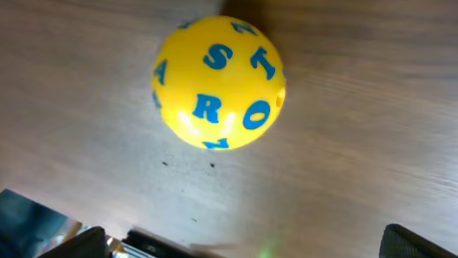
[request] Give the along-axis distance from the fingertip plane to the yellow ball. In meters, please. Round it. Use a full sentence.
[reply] Only counting the approach direction, the yellow ball is forward of the fingertip plane by 0.04 metres.
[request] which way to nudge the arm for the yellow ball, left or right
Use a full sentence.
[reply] Relative to my fingers, the yellow ball is on my left.
